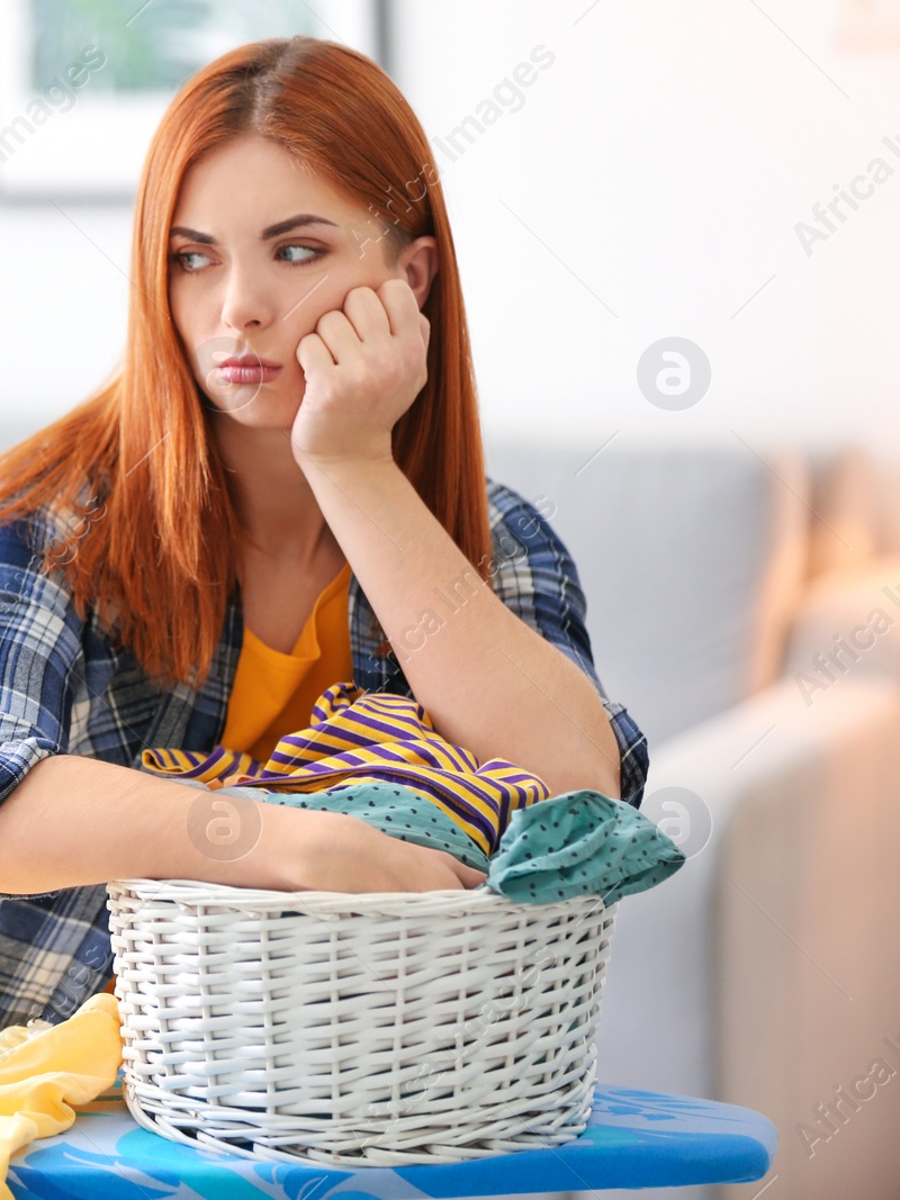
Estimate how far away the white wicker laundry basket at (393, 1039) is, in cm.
438.2
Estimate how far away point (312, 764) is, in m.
4.587
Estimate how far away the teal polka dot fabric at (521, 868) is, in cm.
437.3
